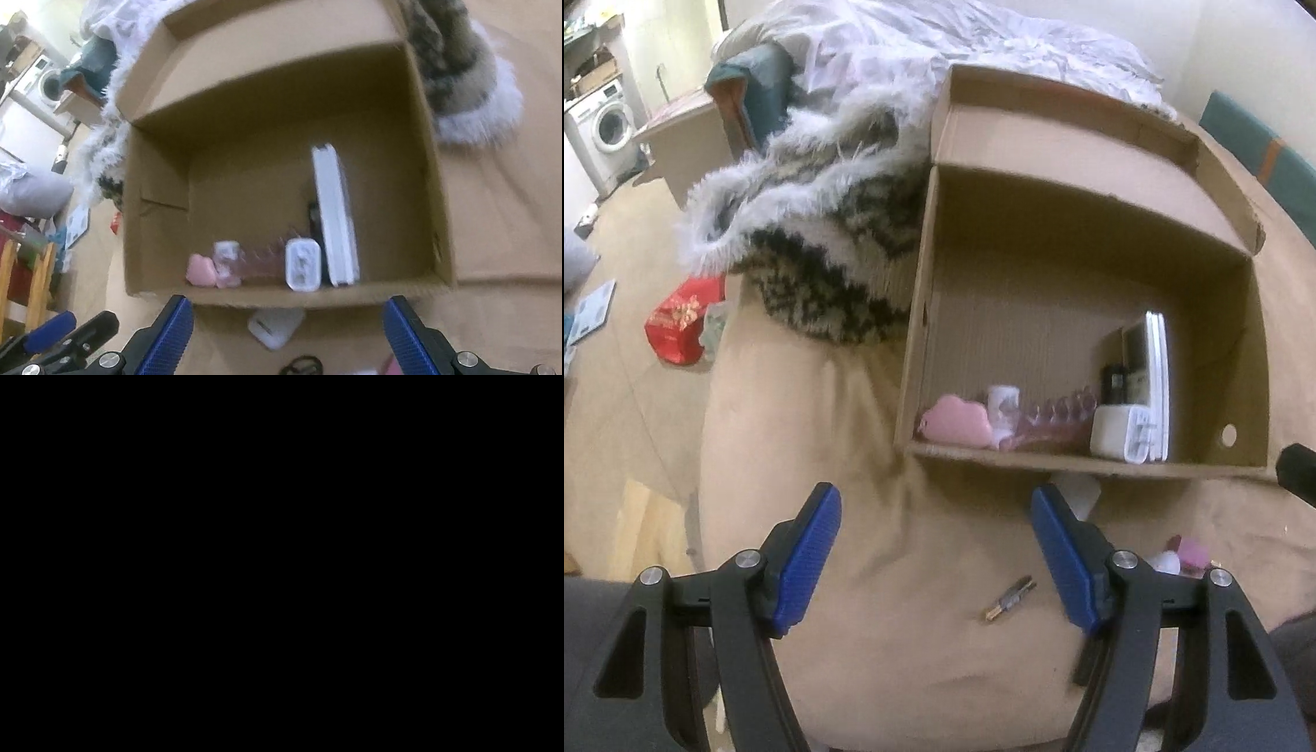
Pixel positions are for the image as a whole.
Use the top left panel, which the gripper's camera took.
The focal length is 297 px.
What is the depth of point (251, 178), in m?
0.329
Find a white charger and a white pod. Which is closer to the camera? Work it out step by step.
White charger: pixel (303, 264), depth ≈ 24.1 cm
White pod: pixel (274, 325), depth ≈ 26.6 cm
Compare the depths: 24.1 < 26.6
Closer to the camera: white charger
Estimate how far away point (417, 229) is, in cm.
25.6
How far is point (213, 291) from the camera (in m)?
0.273
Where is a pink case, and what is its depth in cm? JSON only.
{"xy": [202, 270], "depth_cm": 31.6}
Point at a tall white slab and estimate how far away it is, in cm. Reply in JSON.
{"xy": [335, 216], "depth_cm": 24.6}
